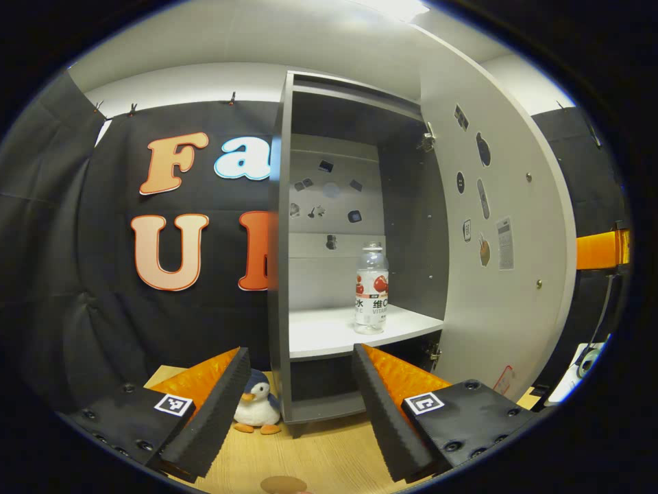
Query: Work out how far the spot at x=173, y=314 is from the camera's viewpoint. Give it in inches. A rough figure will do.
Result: Roughly 24 inches.
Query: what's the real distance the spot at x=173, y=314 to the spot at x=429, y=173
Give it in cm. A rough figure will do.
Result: About 98 centimeters.
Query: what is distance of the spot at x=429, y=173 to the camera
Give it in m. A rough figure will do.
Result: It's about 0.49 meters away.
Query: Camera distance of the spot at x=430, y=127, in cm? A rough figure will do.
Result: The spot at x=430, y=127 sits about 44 centimeters away.
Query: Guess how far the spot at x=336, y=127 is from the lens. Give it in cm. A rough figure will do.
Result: That's 60 centimeters.
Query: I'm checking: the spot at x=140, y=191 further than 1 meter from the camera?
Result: No.
